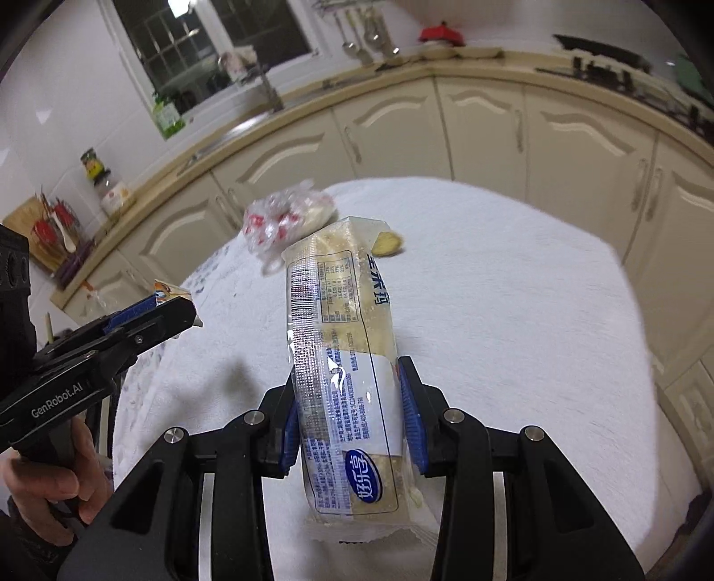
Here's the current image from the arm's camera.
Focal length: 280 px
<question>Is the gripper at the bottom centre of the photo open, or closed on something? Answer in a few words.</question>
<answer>Closed on a packet</answer>
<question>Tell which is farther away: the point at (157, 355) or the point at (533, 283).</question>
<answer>The point at (157, 355).</answer>
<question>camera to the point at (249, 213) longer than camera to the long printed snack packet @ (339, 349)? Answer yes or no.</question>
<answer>Yes.</answer>
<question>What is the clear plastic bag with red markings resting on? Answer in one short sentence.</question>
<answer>The plastic bag is on the table with the white covering.</answer>
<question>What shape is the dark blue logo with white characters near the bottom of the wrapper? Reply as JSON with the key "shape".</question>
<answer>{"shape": "oval"}</answer>
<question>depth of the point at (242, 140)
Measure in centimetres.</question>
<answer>65.1 cm.</answer>
